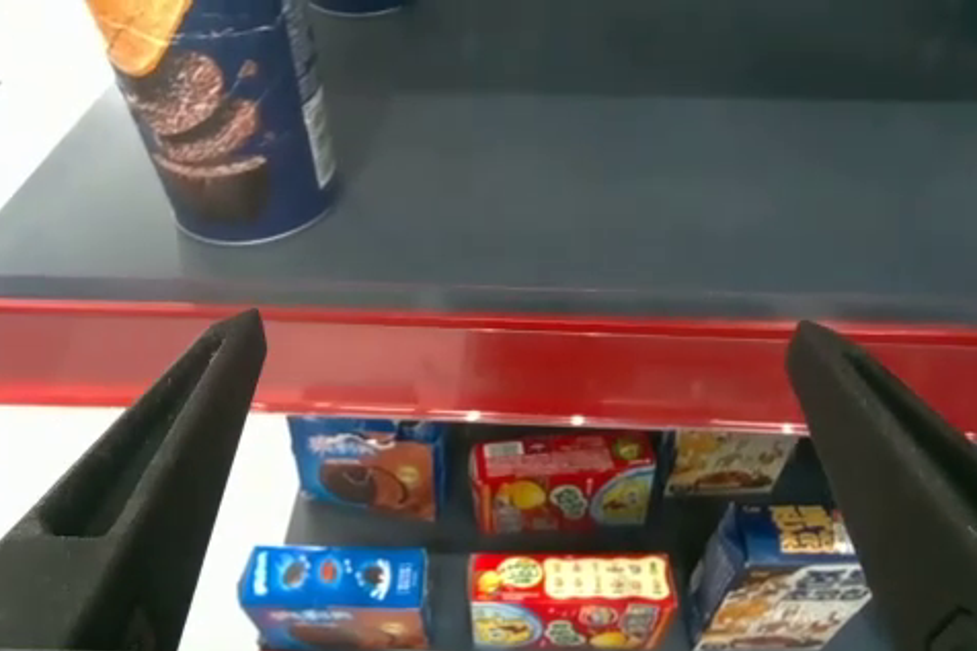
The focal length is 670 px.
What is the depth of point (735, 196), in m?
0.258
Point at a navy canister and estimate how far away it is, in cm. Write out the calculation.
Location: (226, 124)
Edges: (138, 128), (323, 90)
Apparent span = √((323 - 138)² + (128 - 90)²) = 189 px
Actual span ≈ 6.1 cm
Depth = focal length · actual span / apparent span = 670 · 6.1 / 189 = 21.6 cm
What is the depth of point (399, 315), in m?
0.223
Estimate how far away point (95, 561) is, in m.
0.073
